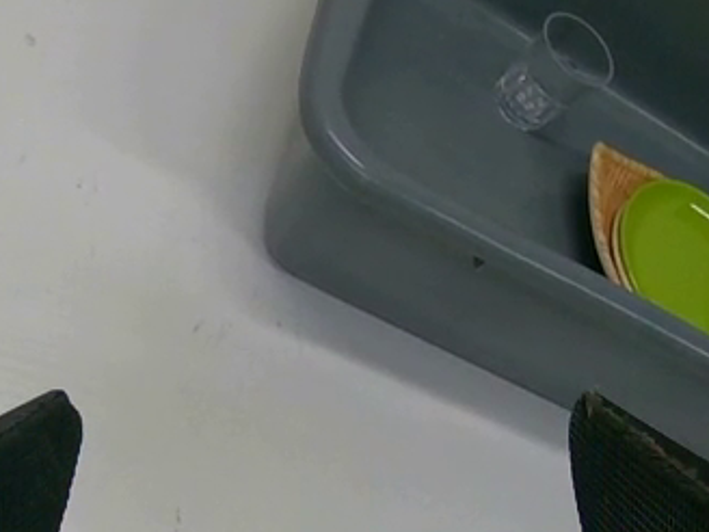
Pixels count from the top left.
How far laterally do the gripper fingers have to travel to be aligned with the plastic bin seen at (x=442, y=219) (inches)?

1.8 in to the right.

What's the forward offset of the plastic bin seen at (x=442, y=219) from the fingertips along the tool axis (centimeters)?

Approx. 19.2 cm.

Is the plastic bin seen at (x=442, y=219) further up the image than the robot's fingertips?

Yes.

